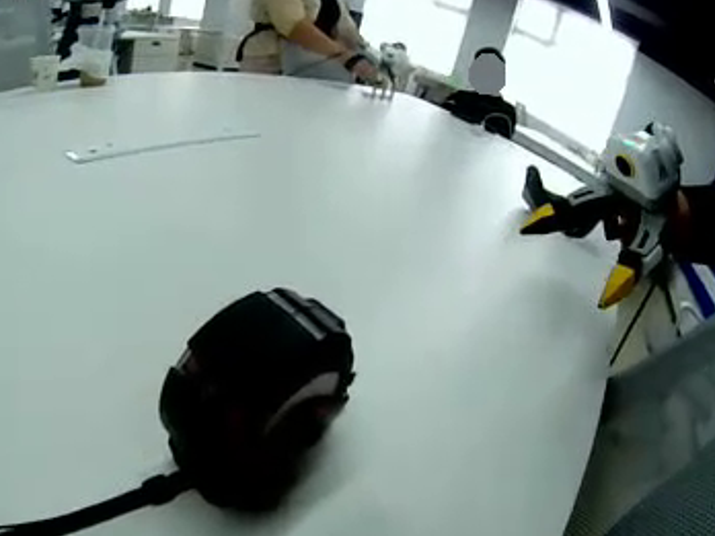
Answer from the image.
What's the range from the camera to the tape measure near (259,393)? Approx. 14.3 centimetres
Point (621,376) nearer to the lens than point (29,343)? Write 1 for yes and 0 for no. 0
What's the range from the camera to point (292,216)? Approx. 46.0 centimetres
how far away is point (477,493) from the camera in this shot Approx. 23.4 centimetres
Where along the depth axis is point (461,118), counting from the camera? Approx. 195.3 centimetres
